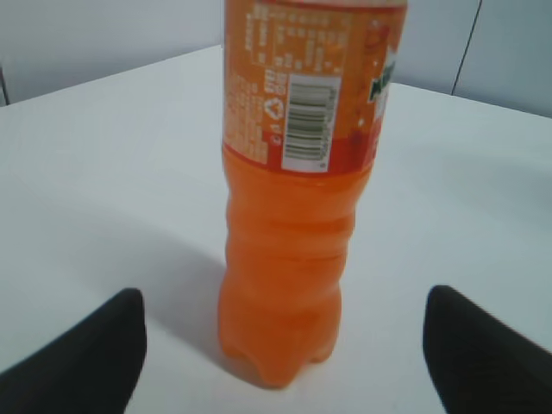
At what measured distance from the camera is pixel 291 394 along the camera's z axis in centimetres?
20.4

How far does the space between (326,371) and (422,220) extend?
164 millimetres

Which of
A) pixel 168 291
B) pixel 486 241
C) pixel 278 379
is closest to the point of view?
pixel 278 379

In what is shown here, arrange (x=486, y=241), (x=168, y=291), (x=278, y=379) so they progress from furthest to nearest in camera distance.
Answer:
(x=486, y=241) > (x=168, y=291) > (x=278, y=379)

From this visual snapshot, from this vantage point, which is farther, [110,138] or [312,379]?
[110,138]

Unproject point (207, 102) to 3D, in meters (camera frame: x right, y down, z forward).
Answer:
(-0.083, -0.109, 0.511)

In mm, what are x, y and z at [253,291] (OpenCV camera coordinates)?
(-10, 43, 183)

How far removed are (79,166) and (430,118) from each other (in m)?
0.393

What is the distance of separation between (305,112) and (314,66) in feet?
0.047

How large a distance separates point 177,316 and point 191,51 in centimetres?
57.2

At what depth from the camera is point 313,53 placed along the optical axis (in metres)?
0.125

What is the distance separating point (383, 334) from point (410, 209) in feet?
0.449

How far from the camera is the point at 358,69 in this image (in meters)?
0.130

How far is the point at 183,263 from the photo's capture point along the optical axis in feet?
0.901

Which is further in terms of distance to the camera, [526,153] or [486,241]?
[526,153]

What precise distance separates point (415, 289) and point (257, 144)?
0.176 meters

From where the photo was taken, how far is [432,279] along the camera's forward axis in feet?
0.919

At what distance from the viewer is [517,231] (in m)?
0.333

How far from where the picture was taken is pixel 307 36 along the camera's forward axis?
4.82 inches

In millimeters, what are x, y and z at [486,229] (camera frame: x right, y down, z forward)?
(164, 29, 332)

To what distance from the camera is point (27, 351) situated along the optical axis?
0.209m

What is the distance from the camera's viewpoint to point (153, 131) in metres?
0.429

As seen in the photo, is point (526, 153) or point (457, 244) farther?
point (526, 153)
